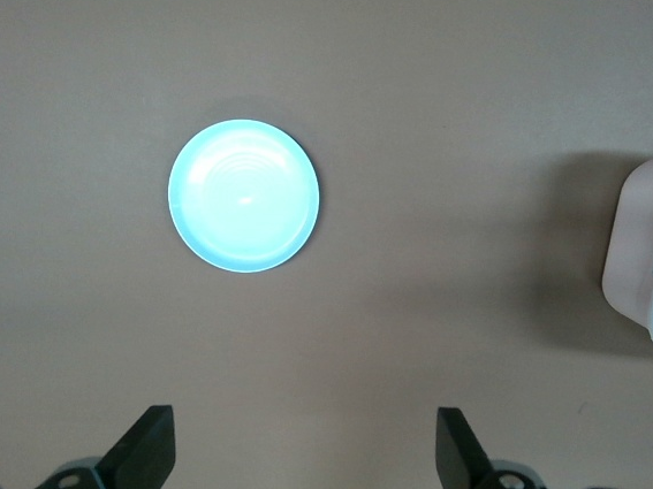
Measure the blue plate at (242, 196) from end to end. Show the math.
Physical span: about 18.5 cm
Opposite edges: (244, 120), (244, 272)
Span in the image = 272 - 120 = 152 px
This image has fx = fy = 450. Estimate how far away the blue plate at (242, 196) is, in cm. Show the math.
Distance from the camera = focal length * physical span / span in the image = 450 * 18.5 / 152 = 54.8 cm
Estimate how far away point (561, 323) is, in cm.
58.4
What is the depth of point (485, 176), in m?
0.552
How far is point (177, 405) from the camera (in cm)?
61.6
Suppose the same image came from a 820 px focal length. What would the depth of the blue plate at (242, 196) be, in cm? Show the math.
Distance from the camera = focal length * physical span / span in the image = 820 * 18.5 / 152 = 99.8 cm
